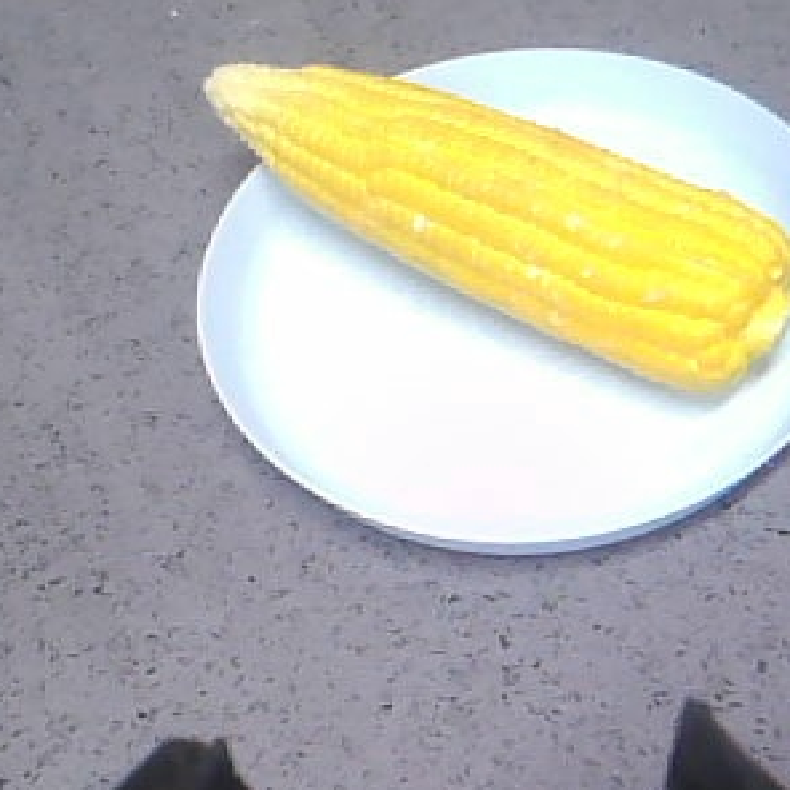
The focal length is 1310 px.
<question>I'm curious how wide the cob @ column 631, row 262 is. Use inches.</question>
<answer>~1.9 inches.</answer>
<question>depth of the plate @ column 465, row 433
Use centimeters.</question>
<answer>~35.3 centimeters.</answer>
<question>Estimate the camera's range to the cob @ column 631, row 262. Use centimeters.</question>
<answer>~32.9 centimeters.</answer>
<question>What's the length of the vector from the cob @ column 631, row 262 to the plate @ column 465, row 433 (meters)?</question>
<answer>~0.063 meters.</answer>
